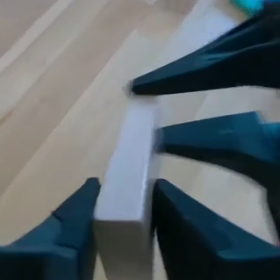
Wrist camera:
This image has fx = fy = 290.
**The spot at pixel (x=26, y=173) — depth?**
About 28.9 cm

**Can you tell how far the spot at pixel (x=48, y=90) is from the camera?**
About 31.3 cm

**Estimate the camera's range to the tan block located at (x=127, y=195).**
About 8.4 cm

**Can you see whether the spot at pixel (x=242, y=132) or the spot at pixel (x=102, y=10) is farther from the camera?**
The spot at pixel (x=102, y=10)

**Give me the depth of the spot at pixel (x=187, y=140).**
About 16.2 cm

**How much farther than the spot at pixel (x=218, y=133) is the spot at pixel (x=183, y=5) from the camera?**
About 26.8 cm

**Estimate the distance that separates the spot at pixel (x=187, y=140) and the tan block located at (x=127, y=195).**
About 8.5 cm

